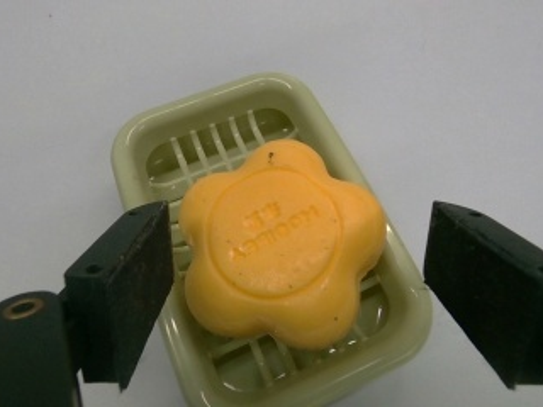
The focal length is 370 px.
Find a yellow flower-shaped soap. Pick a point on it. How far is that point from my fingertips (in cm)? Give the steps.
Where the fingertips would meet: at (291, 228), depth ≈ 11.4 cm
Yellow flower-shaped soap: at (282, 226), depth ≈ 10.5 cm
Ahead = object depth − fingertip depth = 10.5 − 11.4 = -0.9 cm
Right of the fingertips ≈ -0.3 cm
Down from the fingertips ≈ -0.1 cm
Straight-line distance = √(ahead² + right² + down²) = √((-0.9)² + (-0.3)² + (-0.1)²) = 1.0 cm
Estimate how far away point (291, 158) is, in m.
0.116
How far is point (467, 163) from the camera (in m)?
0.174
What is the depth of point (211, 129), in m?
0.159
